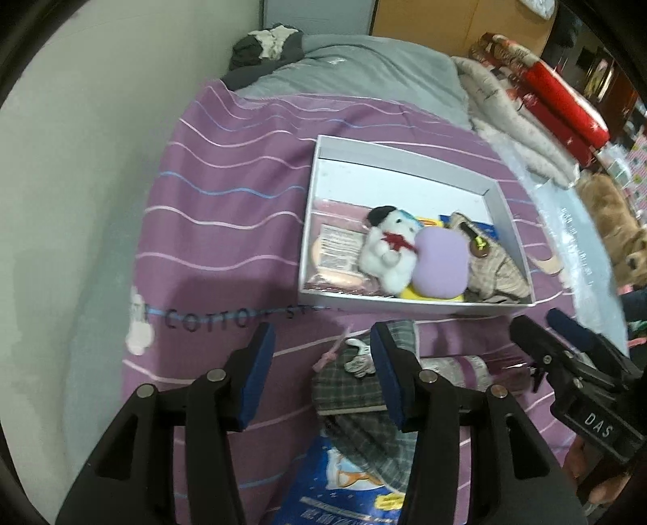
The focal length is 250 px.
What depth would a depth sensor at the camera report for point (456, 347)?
0.206 metres

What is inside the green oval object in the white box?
The oval object in the white box is purple, not green, and nothing can be seen inside it.

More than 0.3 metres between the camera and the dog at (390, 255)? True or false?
false

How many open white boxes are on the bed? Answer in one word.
One

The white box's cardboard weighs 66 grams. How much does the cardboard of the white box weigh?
The cardboard of the white box weighs 66 grams.

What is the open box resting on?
It is resting on a bed covered with a striped fabric.

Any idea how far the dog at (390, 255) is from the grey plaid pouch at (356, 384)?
0.101 metres

